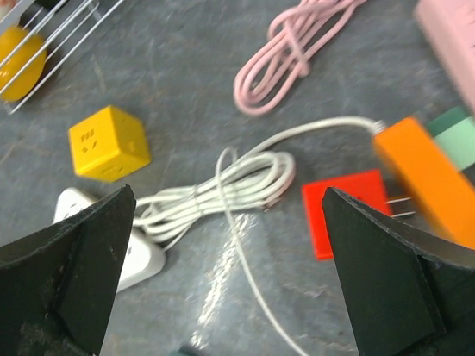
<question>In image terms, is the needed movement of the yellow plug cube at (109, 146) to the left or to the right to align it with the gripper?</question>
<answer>Right</answer>
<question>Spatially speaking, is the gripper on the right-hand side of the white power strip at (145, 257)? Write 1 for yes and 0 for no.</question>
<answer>1</answer>
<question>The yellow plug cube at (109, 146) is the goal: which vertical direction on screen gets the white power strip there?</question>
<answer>Up</answer>
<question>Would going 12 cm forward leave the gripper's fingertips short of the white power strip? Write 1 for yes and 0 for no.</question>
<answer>0</answer>
